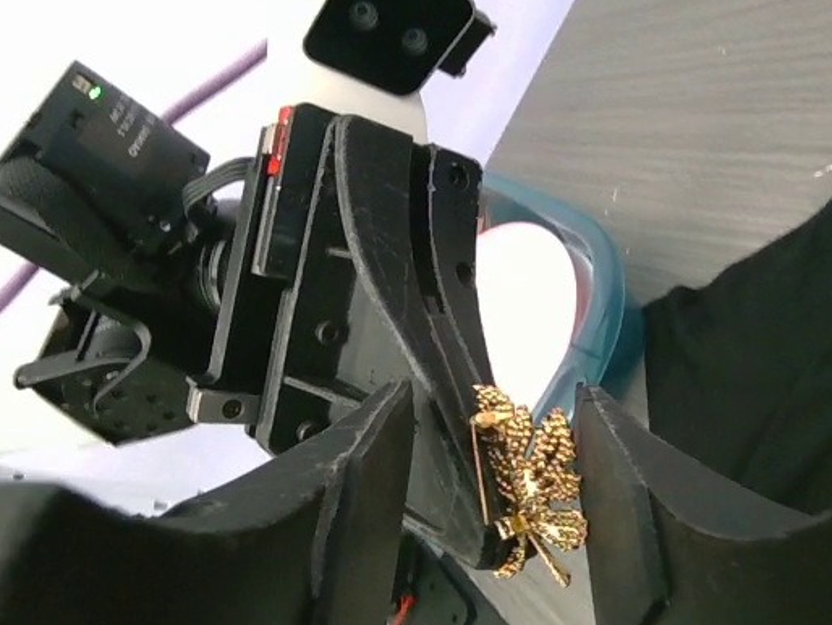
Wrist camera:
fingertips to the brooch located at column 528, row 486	0.9 in
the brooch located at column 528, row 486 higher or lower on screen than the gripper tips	lower
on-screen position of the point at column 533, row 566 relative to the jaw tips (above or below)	below
